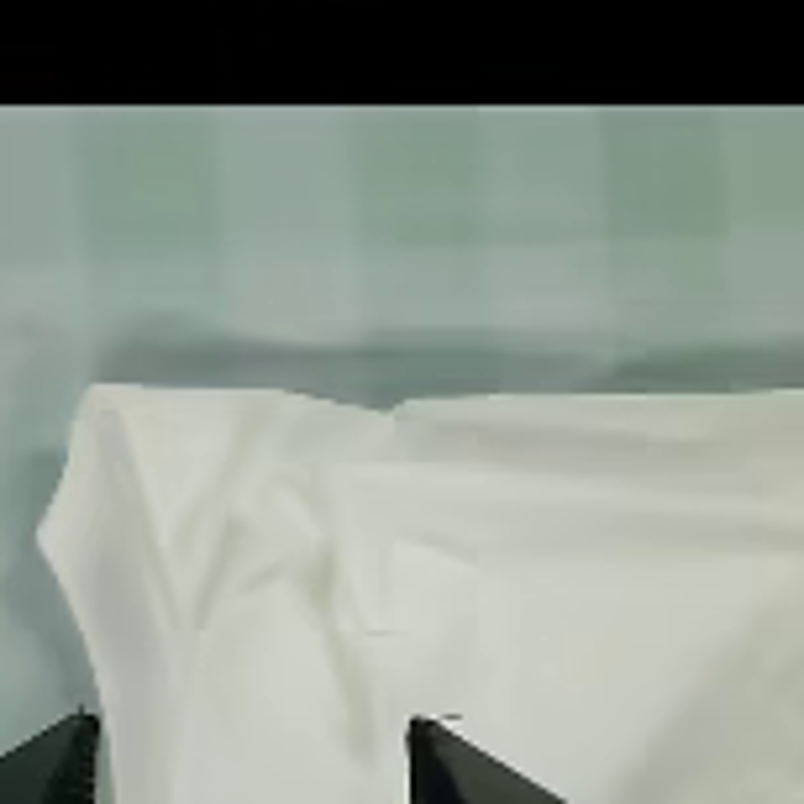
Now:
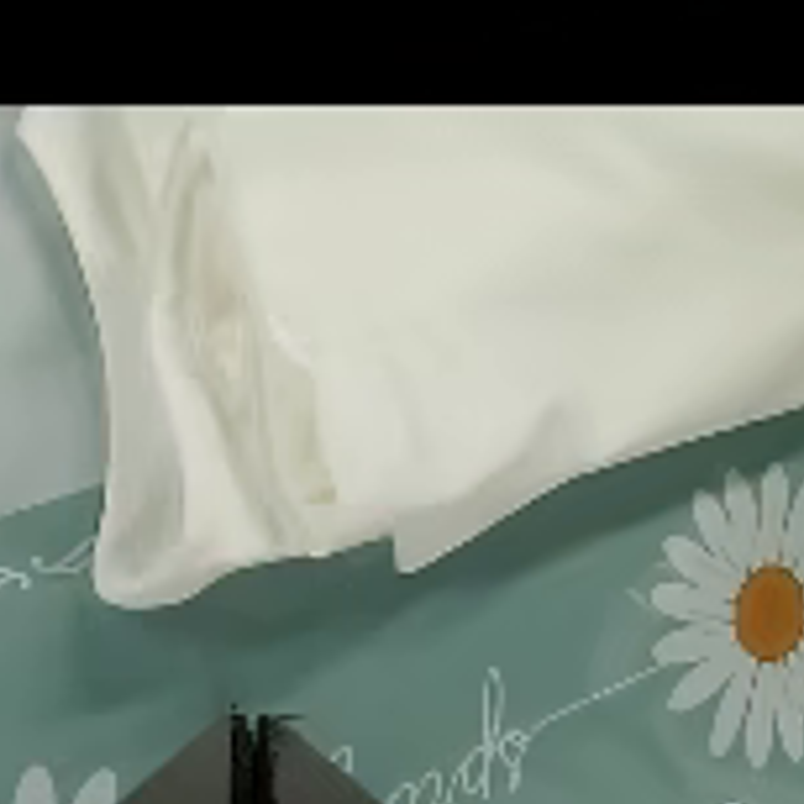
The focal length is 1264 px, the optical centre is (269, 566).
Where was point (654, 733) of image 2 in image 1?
out of view
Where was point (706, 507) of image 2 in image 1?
out of view
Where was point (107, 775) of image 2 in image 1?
out of view
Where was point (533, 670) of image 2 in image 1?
out of view
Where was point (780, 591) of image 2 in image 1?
out of view
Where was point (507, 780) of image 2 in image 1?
out of view
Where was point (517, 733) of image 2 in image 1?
out of view
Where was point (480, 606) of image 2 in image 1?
out of view
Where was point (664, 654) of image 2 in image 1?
out of view
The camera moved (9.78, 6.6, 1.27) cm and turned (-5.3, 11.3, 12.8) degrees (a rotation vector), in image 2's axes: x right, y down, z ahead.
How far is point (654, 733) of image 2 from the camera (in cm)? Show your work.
Match in image 1: out of view, so can't triangulate
Depth by eye ≈ 47.5 cm
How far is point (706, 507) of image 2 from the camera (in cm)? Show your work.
Match in image 1: out of view, so can't triangulate
Depth by eye ≈ 48.2 cm
